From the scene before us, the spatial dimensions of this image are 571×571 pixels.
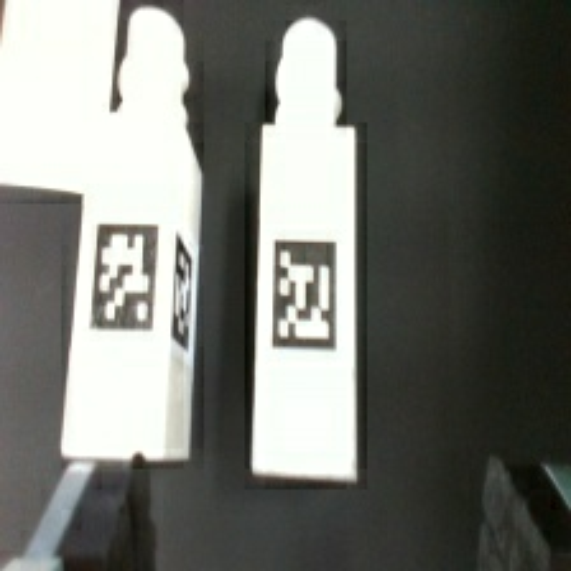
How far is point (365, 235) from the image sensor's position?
0.16 m

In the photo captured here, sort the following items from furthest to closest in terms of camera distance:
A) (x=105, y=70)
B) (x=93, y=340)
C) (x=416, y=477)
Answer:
1. (x=105, y=70)
2. (x=416, y=477)
3. (x=93, y=340)

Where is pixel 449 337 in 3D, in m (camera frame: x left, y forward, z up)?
(-0.060, 0.151, -0.012)

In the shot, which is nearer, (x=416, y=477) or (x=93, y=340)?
(x=93, y=340)

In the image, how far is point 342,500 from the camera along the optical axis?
14.4 centimetres

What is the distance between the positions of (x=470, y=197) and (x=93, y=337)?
137 mm

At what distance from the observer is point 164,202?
12.8 cm

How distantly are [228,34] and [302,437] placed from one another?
0.10 m

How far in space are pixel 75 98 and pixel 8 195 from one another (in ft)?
0.11

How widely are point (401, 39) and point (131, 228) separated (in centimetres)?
11.3

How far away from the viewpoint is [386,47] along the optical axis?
0.543ft

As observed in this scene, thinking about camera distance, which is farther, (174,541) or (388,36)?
(388,36)

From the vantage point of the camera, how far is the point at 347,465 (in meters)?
0.12

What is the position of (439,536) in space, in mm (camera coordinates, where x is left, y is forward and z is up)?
(-53, 142, -50)

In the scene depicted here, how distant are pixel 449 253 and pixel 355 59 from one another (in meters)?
0.06

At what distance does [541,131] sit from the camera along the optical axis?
6.31 inches

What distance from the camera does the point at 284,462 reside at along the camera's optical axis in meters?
0.12

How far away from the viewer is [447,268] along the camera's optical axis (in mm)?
154

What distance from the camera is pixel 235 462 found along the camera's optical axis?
146mm

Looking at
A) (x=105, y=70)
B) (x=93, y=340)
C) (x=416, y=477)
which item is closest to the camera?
(x=93, y=340)

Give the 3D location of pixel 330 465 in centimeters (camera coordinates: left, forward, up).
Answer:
(-1.2, 11.5, -3.0)

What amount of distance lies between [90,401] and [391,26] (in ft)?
0.45
